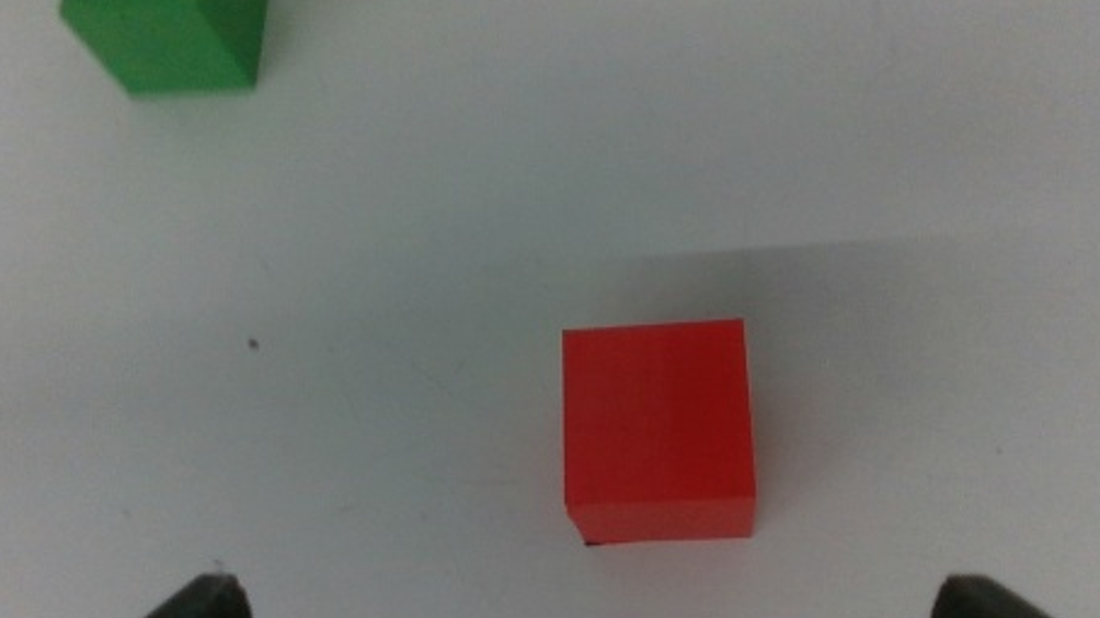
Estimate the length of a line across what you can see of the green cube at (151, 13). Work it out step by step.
Physical size: about 7.2 cm
Opposite edges: (61, 13), (265, 13)
Size in the image = 265 - 61 = 204 px
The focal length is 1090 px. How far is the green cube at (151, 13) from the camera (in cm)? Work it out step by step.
Distance = focal length * physical size / size in the image = 1090 * 7.2 / 204 = 38.5 cm
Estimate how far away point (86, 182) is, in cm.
40.4
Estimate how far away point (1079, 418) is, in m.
0.33
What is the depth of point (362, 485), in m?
0.35
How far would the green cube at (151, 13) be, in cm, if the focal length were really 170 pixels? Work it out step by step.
Distance = focal length * physical size / size in the image = 170 * 7.2 / 204 = 6.0 cm
